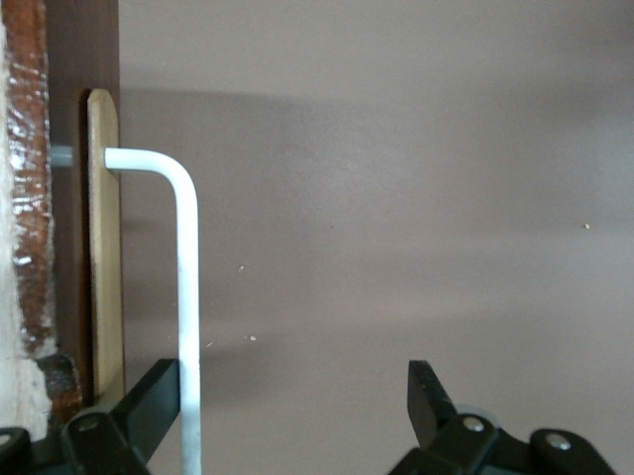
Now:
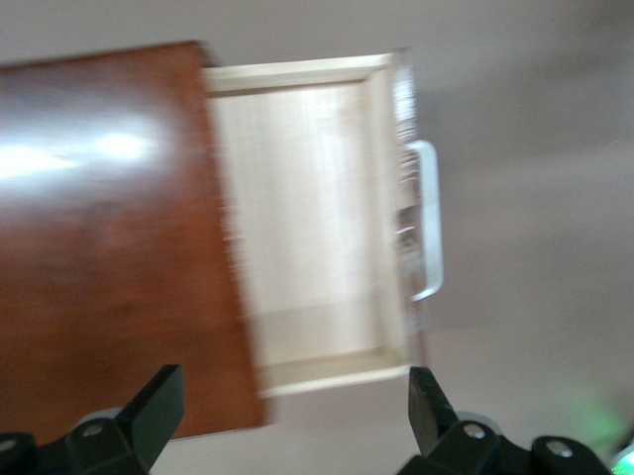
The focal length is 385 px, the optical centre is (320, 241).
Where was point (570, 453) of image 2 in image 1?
on the gripper
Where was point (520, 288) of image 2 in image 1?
hidden
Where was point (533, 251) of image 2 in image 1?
[481, 387]
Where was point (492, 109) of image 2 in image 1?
[421, 147]
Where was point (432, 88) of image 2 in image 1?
[322, 99]
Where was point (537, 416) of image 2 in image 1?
out of view
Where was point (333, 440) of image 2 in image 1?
out of view
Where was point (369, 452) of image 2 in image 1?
out of view
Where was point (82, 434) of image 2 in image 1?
on the gripper
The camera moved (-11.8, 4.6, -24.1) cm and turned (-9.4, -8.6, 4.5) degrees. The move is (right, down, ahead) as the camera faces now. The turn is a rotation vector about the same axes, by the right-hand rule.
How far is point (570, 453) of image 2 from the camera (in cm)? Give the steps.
Same point in image 1: it moves with the camera, so can't triangulate
Estimated depth ≈ 9.3 cm
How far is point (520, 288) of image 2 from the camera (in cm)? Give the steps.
Same point in image 1: hidden, so can't triangulate
Estimated depth ≈ 58.2 cm
